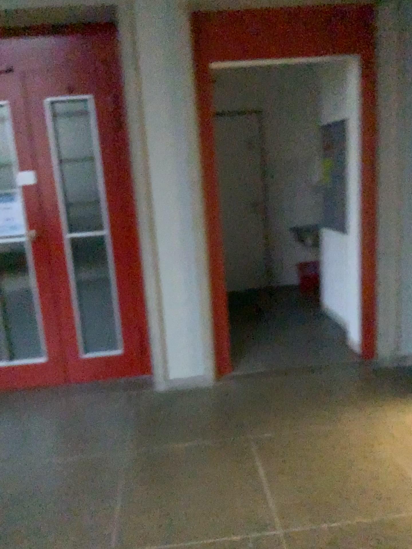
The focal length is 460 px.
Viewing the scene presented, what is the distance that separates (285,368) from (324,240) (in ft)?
5.07

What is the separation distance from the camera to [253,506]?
2.01 meters

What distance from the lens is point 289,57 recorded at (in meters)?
2.87

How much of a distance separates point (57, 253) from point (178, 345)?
1.03m

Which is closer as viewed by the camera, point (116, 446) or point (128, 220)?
point (116, 446)

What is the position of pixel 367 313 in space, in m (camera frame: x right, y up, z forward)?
(1.15, -0.27, 3.30)

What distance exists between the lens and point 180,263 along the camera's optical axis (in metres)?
3.02

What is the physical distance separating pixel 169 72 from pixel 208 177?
67cm

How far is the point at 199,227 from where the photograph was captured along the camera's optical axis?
9.91ft

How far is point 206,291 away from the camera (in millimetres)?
3053

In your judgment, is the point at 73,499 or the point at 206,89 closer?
the point at 73,499

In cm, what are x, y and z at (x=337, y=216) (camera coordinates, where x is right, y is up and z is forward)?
(113, 50, 399)

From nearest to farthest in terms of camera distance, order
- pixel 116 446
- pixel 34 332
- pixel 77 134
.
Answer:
pixel 116 446, pixel 77 134, pixel 34 332

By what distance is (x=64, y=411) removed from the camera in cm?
297

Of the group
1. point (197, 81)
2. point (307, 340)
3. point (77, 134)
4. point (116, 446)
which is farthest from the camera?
point (307, 340)

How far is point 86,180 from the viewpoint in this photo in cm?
310

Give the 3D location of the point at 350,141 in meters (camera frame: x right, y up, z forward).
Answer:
(1.11, 1.02, 3.55)

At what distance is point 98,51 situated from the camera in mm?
2907

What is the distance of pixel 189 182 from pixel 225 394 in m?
1.39

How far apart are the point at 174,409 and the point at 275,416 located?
0.62 metres

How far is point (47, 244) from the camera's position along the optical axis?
10.3 feet

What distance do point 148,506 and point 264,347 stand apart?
191 cm
